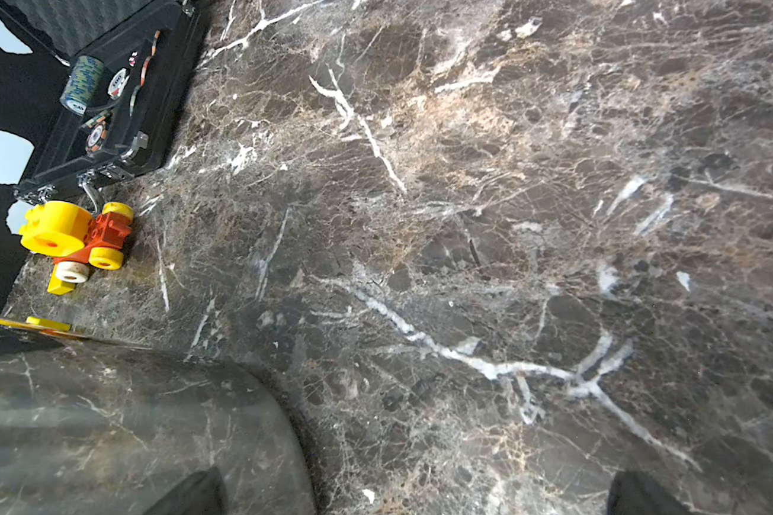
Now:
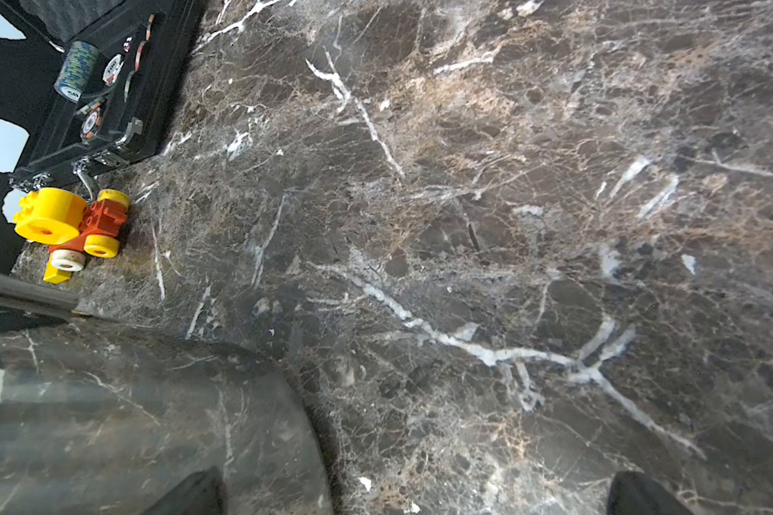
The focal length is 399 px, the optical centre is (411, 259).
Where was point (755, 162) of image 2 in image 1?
[746, 182]
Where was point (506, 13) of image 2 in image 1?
[505, 34]
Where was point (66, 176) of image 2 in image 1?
[71, 188]
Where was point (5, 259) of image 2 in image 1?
[8, 268]
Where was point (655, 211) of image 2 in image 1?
[650, 229]
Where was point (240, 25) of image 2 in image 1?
[244, 42]
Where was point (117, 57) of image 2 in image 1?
[122, 72]
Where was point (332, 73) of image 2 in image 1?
[335, 90]
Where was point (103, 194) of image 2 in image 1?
[108, 207]
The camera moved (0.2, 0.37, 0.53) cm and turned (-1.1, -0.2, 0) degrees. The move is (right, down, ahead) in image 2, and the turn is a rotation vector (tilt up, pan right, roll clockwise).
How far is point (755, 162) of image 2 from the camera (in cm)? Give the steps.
In image 1: (746, 182)
Lens distortion: small
Without the rotation = (746, 182) rotated by (1.1, 0.2, 0) degrees = (750, 174)
Parallax in y = 174 - 162 = 12 px
Pixels from centre = 174 - 259 = -85 px
Depth = (focal length * move down - pixels from centre * move ahead) / parallax = (399 * 0.37 - (-85) * 0.53) / 12 = (147.63 - (-45.05)) / 12 = 192.68 / 12 = 16.1 cm
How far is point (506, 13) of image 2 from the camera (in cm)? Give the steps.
In image 1: (505, 34)
Lens distortion: small, but non-square pixels can throw off triangulation
Depth by eye: about 25.8 cm
